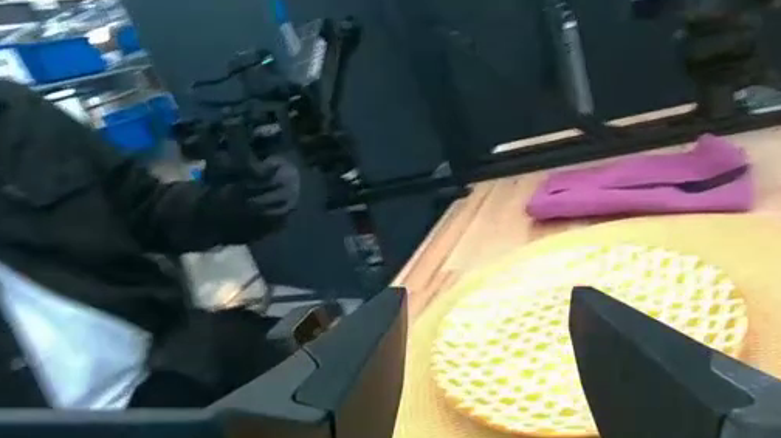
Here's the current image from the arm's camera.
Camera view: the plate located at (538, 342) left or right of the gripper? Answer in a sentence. To grasp the plate located at (538, 342), the jaws have to slide right.
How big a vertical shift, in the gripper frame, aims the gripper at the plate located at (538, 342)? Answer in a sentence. The gripper-frame vertical offset from the gripper line to the plate located at (538, 342) comes out to 16.0 cm down.
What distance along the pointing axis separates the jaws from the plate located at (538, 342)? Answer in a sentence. Measured along the approach axis, the fingertips are short of the plate located at (538, 342) by 21.8 cm.
